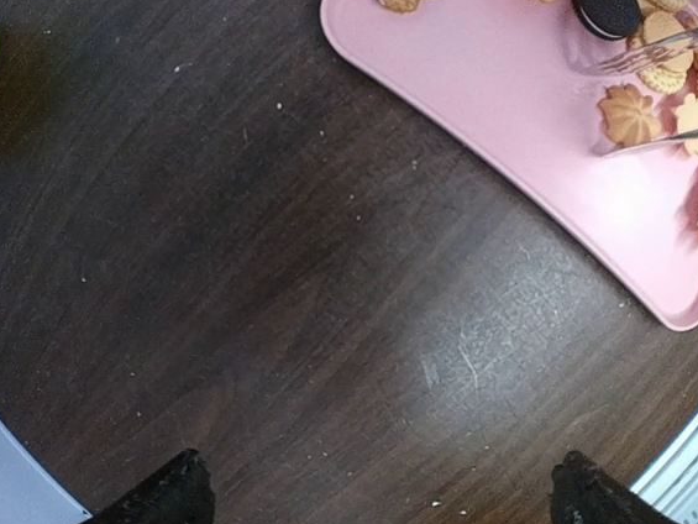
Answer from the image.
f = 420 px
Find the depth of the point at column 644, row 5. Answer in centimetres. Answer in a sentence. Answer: From the viewpoint of this photo, the point at column 644, row 5 is 18.3 cm away.
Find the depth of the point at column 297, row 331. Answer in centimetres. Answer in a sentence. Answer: From the viewpoint of this photo, the point at column 297, row 331 is 21.5 cm away.
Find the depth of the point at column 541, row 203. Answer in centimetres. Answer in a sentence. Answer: From the viewpoint of this photo, the point at column 541, row 203 is 19.5 cm away.
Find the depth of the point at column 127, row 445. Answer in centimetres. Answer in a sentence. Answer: From the viewpoint of this photo, the point at column 127, row 445 is 22.3 cm away.
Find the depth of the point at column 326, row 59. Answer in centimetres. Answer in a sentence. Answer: From the viewpoint of this photo, the point at column 326, row 59 is 20.0 cm away.
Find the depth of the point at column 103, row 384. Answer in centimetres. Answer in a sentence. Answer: From the viewpoint of this photo, the point at column 103, row 384 is 21.8 cm away.
